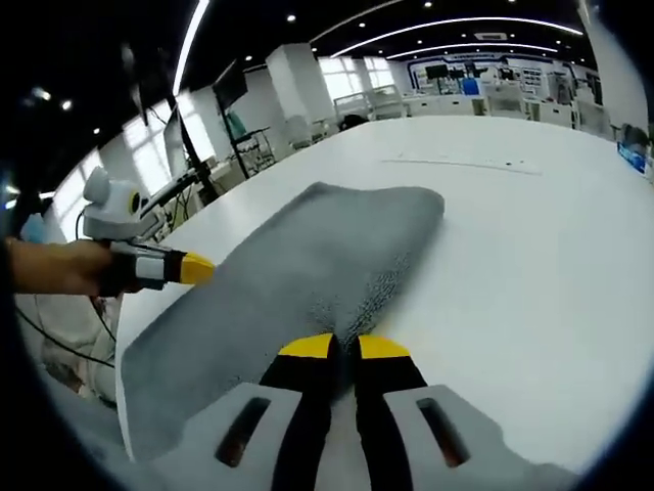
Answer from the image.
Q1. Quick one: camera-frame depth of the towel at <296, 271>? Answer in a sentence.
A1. Along the camera's viewing axis, the towel at <296, 271> is 6.6 inches out.

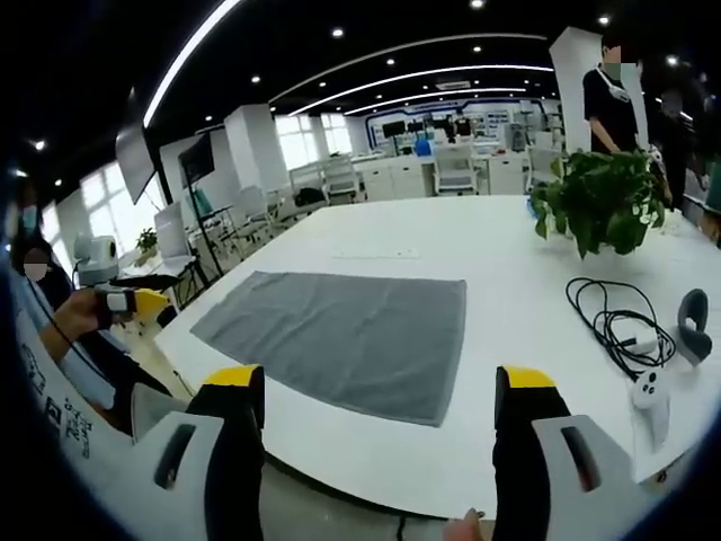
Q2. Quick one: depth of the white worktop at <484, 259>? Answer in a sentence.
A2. Along the camera's viewing axis, the white worktop at <484, 259> is 22.6 inches out.

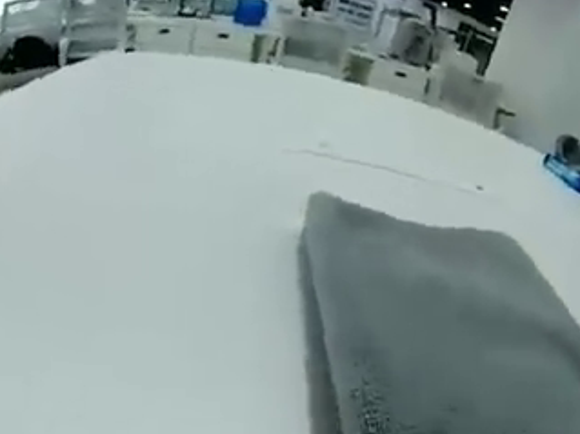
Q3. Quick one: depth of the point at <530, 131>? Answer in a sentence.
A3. Along the camera's viewing axis, the point at <530, 131> is 108.0 inches out.

